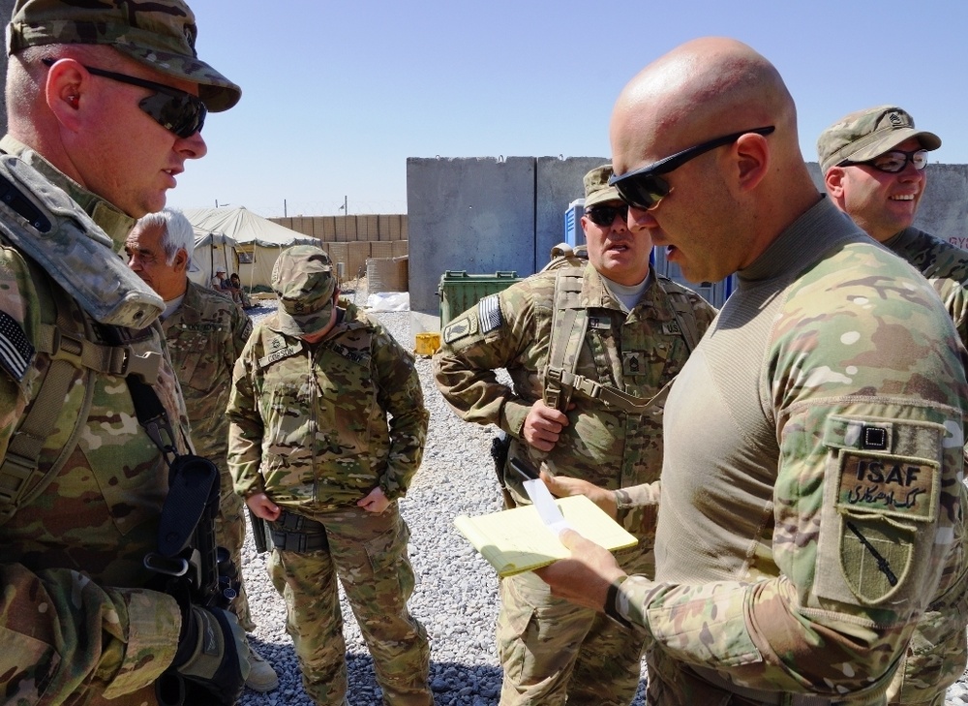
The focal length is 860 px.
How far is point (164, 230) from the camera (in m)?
1.908
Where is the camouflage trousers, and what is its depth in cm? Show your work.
Location: (234, 544)
Edges: (225, 471), (246, 631)
Span in the image = √((246 - 225)² + (631 - 471)²) = 161 px
Physical span ≈ 37.7 cm
Depth = focal length × physical span / span in the image = 860 × 37.7 / 161 = 201.4 cm
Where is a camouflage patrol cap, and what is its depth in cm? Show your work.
Location: (869, 136)
Edges: (817, 146), (933, 133)
Span in the image = √((933 - 817)² + (146 - 133)²) = 117 px
Physical span ≈ 22.6 cm
Depth = focal length × physical span / span in the image = 860 × 22.6 / 117 = 166.1 cm
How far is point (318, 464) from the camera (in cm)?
167.6
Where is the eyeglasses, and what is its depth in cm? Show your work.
Location: (650, 177)
Edges: (620, 195), (772, 125)
Span in the image = √((772 - 620)² + (195 - 125)²) = 167 px
Physical span ≈ 19.5 cm
Depth = focal length × physical span / span in the image = 860 × 19.5 / 167 = 100.4 cm
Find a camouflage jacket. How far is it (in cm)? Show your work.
Location: (600, 359)
Edges: (443, 340), (660, 410)
Span in the image = √((660 - 443)² + (410 - 340)²) = 228 px
Physical span ≈ 43.2 cm
Depth = focal length × physical span / span in the image = 860 × 43.2 / 228 = 162.9 cm
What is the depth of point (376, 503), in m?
1.678
